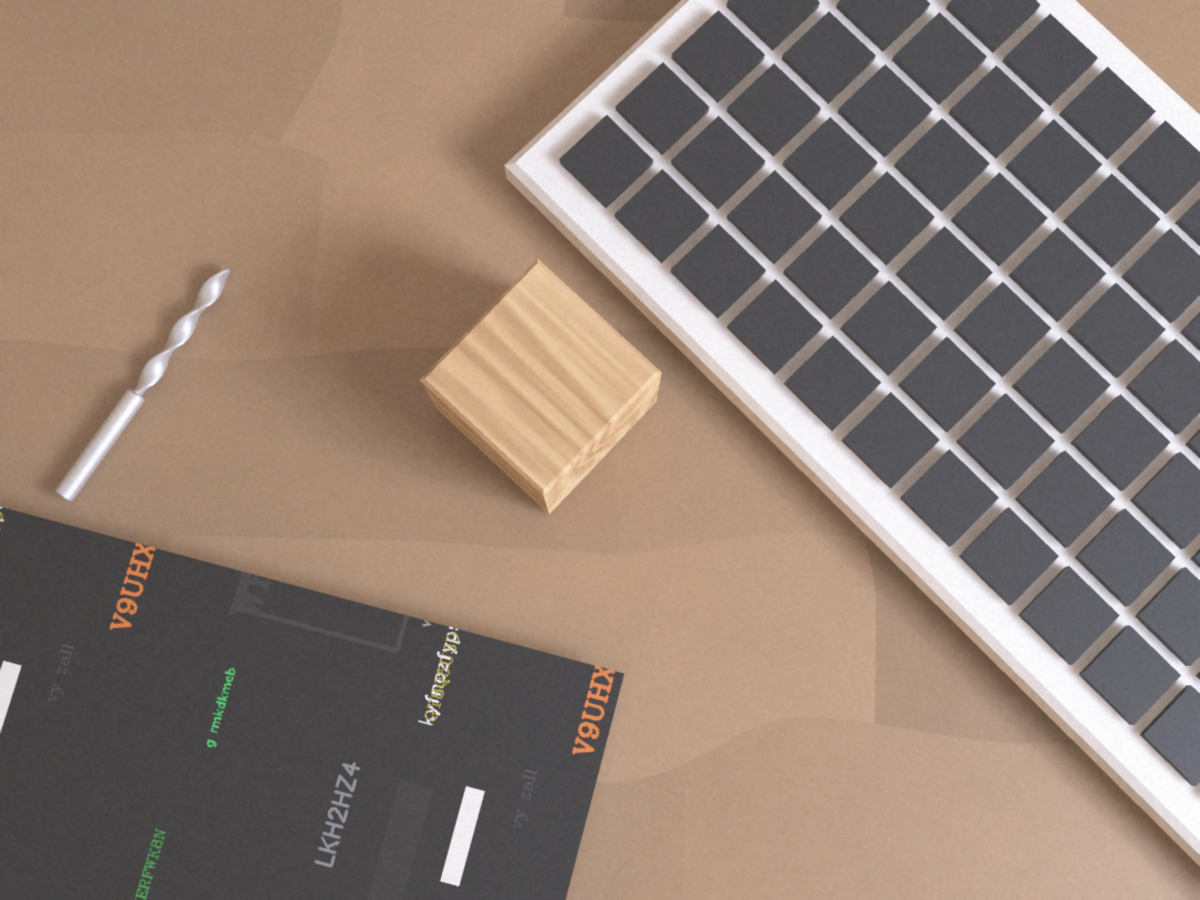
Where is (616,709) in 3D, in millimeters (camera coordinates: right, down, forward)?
(4, 62, 371)

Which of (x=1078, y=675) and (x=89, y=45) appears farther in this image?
(x=89, y=45)

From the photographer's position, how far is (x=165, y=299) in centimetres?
38.7

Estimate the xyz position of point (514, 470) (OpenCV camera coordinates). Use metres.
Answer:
(-0.019, 0.005, 0.347)

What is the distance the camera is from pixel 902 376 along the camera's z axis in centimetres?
36.9

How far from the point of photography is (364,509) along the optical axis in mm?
379

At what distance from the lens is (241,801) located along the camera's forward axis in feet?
1.176

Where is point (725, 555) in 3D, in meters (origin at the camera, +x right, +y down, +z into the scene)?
(0.030, 0.025, 0.377)

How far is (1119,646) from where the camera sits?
35.7 cm

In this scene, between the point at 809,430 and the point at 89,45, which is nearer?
the point at 809,430

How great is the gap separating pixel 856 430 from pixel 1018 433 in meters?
0.038

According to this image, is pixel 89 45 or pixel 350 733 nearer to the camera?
pixel 350 733

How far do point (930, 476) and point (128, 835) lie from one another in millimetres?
202

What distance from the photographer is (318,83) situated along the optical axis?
15.55 inches

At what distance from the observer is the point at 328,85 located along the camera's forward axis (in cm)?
39.5

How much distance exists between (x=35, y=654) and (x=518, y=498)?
11.8cm

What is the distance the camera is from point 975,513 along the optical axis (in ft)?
1.185

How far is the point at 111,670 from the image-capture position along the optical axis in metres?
0.363

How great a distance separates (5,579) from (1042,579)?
0.794 ft

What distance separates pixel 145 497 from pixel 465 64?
0.440 feet

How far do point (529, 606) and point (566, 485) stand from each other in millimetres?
34
